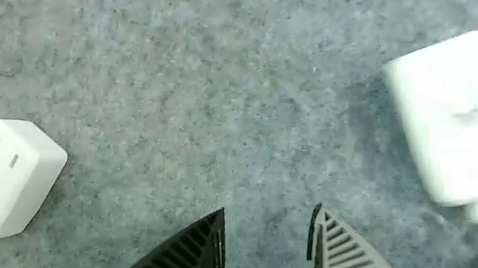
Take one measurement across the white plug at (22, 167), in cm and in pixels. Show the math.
True size ≈ 4.9 cm
Edges: (22, 121), (22, 231)
Size in the image = 231 - 121 = 110 px
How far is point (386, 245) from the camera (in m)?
0.134
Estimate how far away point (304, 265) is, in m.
0.141
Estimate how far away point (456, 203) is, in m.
0.112
